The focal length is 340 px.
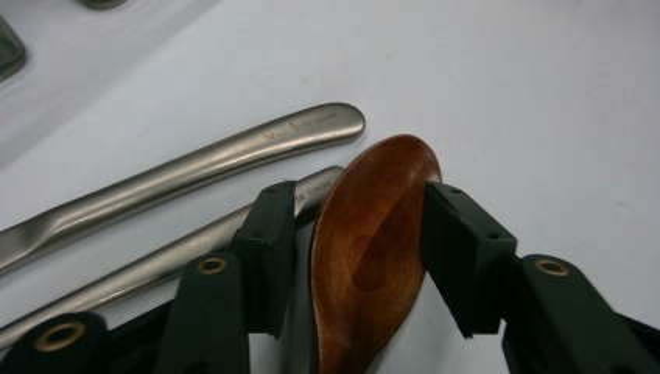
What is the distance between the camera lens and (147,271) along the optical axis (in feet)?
0.322

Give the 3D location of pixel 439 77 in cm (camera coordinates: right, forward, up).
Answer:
(5.2, 15.9, 5.2)

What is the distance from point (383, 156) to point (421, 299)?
1.68 inches

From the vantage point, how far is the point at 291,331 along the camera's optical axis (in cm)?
8.8

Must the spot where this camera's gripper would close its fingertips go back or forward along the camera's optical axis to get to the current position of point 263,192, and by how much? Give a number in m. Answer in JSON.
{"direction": "back", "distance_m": 0.023}

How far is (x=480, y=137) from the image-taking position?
14.5 cm

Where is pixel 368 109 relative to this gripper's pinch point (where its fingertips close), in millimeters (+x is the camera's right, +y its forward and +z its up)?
(6, 30, 40)

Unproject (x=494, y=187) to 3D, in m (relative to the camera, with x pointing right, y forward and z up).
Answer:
(0.065, 0.134, 0.000)

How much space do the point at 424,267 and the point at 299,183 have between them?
0.165 ft

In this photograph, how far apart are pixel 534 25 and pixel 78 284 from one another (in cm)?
24.2

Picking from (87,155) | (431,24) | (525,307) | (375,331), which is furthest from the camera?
(431,24)

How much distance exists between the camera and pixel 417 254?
0.319 ft

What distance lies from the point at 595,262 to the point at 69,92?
206mm

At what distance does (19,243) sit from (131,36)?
0.308 ft

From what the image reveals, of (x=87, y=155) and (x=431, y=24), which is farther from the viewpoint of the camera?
(x=431, y=24)

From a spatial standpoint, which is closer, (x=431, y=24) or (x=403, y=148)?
(x=403, y=148)

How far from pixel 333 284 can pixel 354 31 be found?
12.8 centimetres

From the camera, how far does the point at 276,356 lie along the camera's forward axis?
0.311 ft

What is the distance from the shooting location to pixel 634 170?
0.149 metres

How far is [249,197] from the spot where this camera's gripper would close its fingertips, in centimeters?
3.8

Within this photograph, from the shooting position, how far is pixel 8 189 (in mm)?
106

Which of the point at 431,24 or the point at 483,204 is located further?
the point at 431,24

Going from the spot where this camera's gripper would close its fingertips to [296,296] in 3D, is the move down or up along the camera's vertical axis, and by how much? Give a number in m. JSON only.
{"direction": "down", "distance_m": 0.022}

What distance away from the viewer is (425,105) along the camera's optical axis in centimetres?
14.9

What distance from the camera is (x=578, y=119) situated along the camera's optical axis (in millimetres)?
159

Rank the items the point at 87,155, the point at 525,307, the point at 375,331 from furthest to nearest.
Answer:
the point at 87,155 > the point at 375,331 > the point at 525,307

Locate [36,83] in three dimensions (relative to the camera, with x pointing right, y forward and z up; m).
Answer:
(-0.110, 0.126, 0.039)
